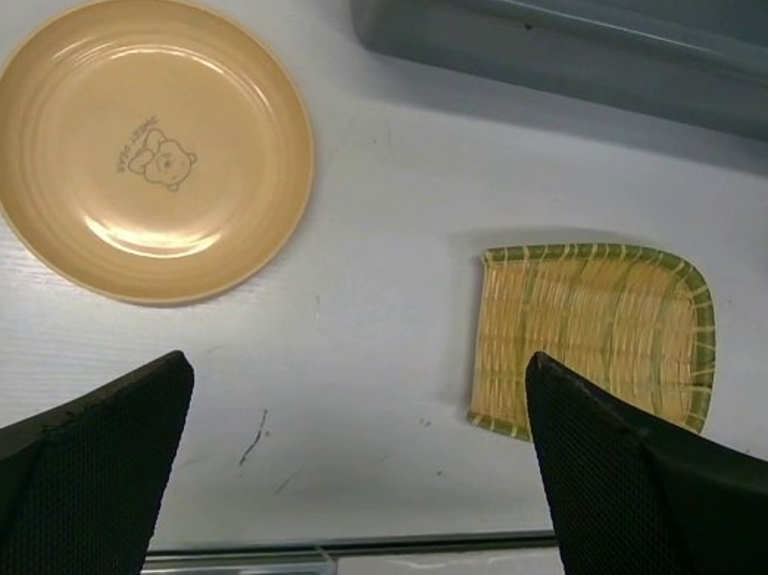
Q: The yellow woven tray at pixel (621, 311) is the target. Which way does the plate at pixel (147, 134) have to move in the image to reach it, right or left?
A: right
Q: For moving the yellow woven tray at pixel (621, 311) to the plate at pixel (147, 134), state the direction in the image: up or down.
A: up
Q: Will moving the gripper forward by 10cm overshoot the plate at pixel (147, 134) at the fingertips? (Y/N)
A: N.
